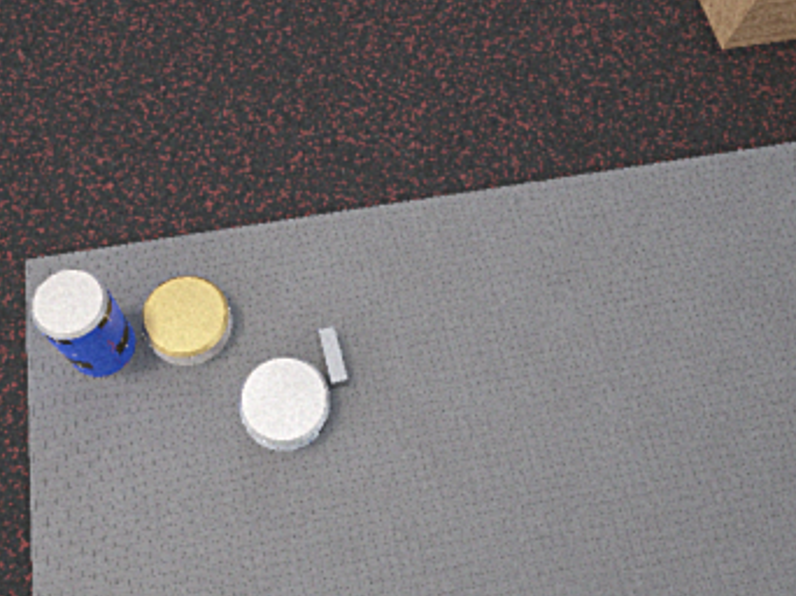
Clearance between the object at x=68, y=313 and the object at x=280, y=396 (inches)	5
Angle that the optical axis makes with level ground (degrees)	68
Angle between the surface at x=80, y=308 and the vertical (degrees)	90
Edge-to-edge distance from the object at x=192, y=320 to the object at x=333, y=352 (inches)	3
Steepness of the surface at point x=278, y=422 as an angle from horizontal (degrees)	0
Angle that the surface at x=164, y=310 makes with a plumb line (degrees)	90
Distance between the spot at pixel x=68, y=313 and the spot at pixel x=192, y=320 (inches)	5
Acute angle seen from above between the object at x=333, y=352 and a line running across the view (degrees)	74
